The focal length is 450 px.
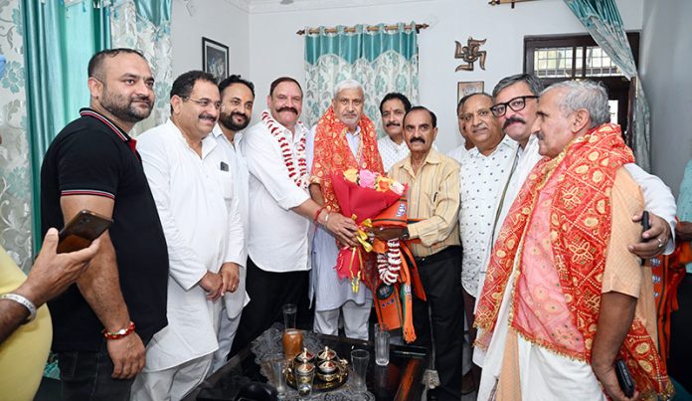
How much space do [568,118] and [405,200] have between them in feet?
3.67

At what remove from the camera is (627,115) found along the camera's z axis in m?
4.32

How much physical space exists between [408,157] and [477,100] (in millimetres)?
548

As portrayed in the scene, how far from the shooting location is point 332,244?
9.55 feet

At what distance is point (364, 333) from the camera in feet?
9.98

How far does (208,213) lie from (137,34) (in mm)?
1882

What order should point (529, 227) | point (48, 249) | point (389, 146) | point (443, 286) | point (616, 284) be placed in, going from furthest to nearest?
point (389, 146) → point (443, 286) → point (529, 227) → point (616, 284) → point (48, 249)

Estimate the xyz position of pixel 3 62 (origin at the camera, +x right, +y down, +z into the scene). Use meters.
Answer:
(-0.89, -0.36, 1.16)

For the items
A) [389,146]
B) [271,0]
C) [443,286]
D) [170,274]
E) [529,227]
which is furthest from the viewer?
[271,0]

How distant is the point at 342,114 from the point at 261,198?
0.74 metres

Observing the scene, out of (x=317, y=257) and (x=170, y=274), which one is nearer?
(x=170, y=274)

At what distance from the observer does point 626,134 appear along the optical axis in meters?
4.33

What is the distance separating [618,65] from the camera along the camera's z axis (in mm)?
4105

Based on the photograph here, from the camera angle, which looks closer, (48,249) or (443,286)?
(48,249)

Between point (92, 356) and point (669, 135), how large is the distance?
4.10m

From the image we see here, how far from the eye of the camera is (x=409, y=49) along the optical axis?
15.1 ft

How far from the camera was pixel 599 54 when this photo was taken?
4441mm

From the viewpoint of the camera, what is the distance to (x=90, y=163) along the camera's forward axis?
4.61ft

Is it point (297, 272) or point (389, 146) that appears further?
point (389, 146)

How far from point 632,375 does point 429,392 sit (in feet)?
4.56

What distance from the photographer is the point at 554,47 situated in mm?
4484

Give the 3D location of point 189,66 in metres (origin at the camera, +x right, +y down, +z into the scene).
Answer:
(-1.41, -1.21, 4.04)

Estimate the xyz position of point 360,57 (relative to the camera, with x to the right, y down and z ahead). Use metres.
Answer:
(0.15, -1.51, 4.73)
